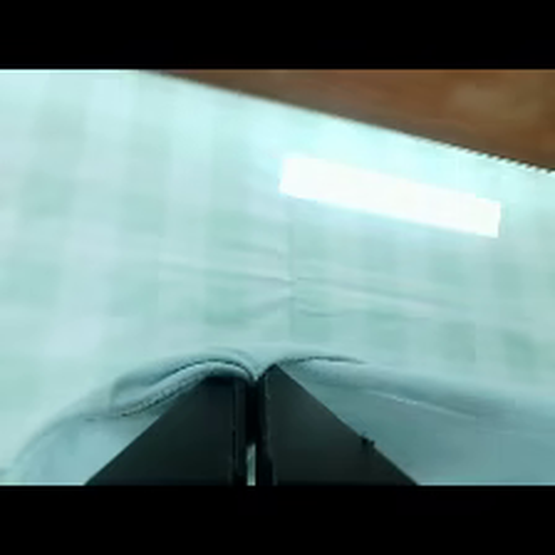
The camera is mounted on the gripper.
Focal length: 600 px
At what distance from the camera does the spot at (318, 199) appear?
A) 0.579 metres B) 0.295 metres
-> A
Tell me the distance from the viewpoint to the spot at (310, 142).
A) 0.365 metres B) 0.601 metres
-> B
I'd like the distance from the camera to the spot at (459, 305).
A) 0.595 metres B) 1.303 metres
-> A
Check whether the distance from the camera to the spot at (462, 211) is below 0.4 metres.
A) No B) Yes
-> A
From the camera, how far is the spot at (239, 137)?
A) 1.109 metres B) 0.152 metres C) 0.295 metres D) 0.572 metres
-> D
